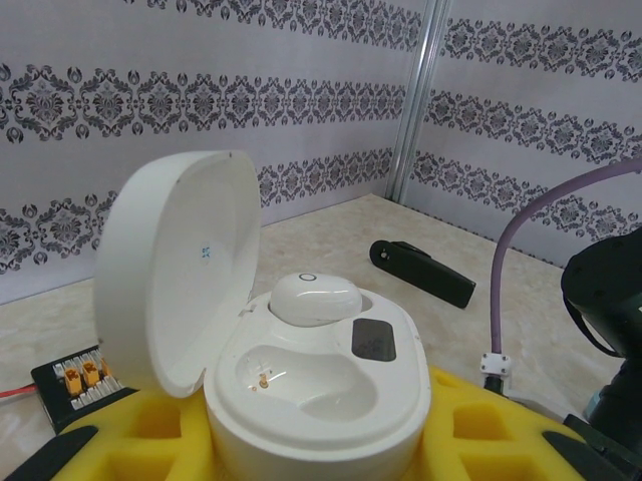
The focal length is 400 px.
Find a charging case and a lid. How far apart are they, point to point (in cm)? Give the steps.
Charging case: at (326, 401), depth ≈ 6.3 cm
Lid: at (147, 286), depth ≈ 4.9 cm
Difference across the image ≈ 3.0 cm
Depth difference = 6.3 − 4.9 = 1.4 cm
Total distance = √(difference across the image² + depth difference²) = √(3.0² + 1.4²) = 3.3 cm
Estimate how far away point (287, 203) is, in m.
0.702
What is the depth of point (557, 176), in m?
0.725
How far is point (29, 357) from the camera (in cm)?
35.8
